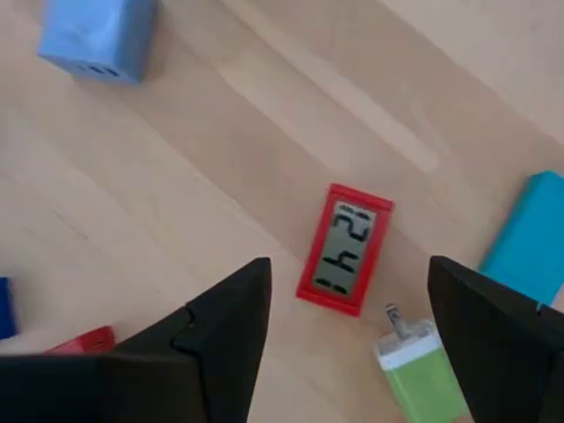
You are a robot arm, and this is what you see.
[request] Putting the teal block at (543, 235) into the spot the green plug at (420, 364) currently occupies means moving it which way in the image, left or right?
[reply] Left.
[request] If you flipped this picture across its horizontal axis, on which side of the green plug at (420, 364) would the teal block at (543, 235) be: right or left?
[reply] Right.
